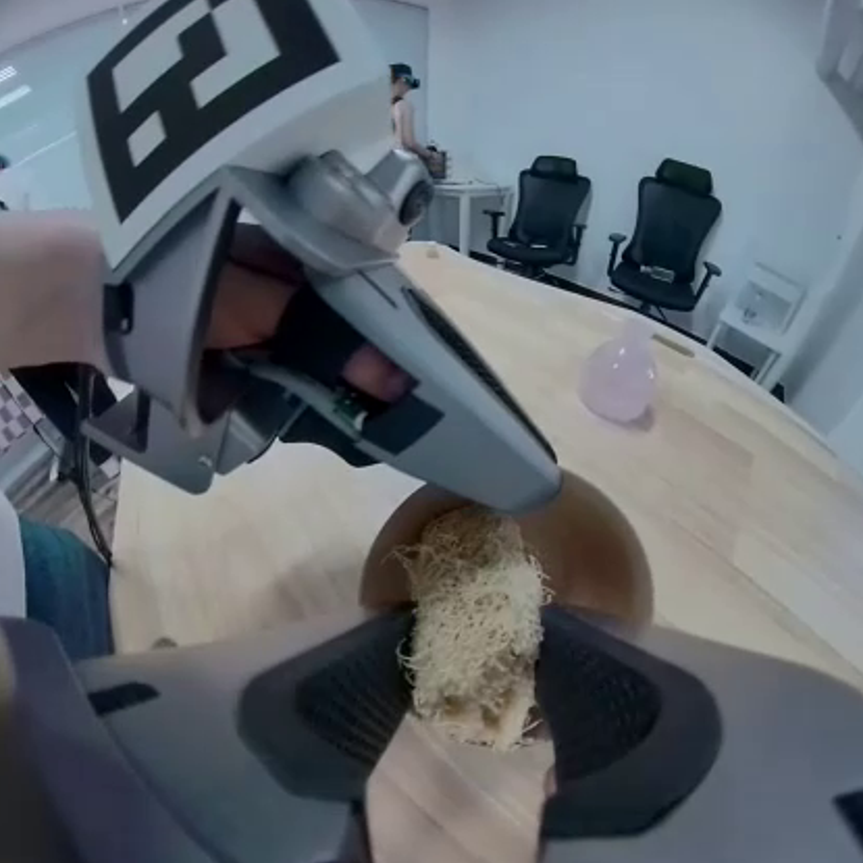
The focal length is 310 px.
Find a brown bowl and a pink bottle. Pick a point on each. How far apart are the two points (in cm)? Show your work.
Brown bowl: at (583, 568), depth ≈ 12.6 cm
Pink bottle: at (618, 373), depth ≈ 28.4 cm
Difference in the image plane ≈ 15.6 cm
Depth difference = 28.4 - 12.6 = 15.8 cm
Distance = √(difference in the image plane² + depth difference²) = √(15.6² + 15.8²) = 22.2 cm
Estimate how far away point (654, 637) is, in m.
0.071
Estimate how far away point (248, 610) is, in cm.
16.8
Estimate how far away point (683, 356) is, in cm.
41.1
